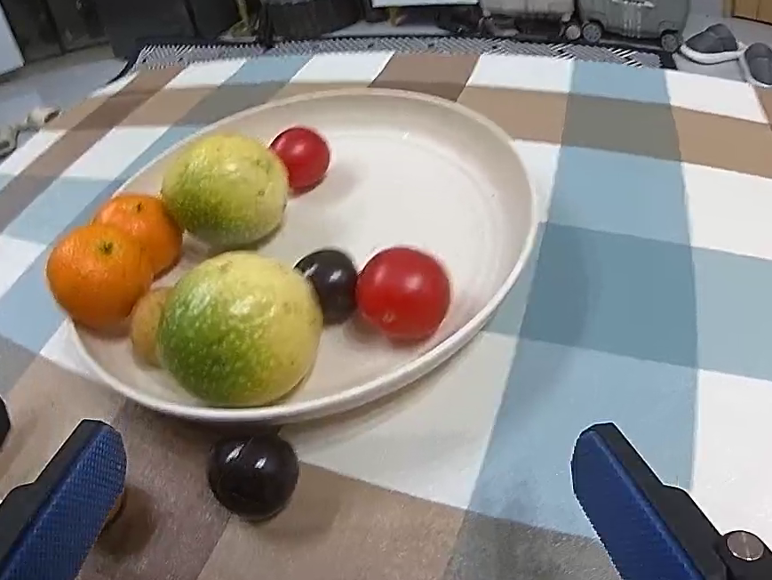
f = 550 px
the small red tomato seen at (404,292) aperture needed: 0.030 m
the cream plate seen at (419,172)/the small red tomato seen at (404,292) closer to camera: the small red tomato
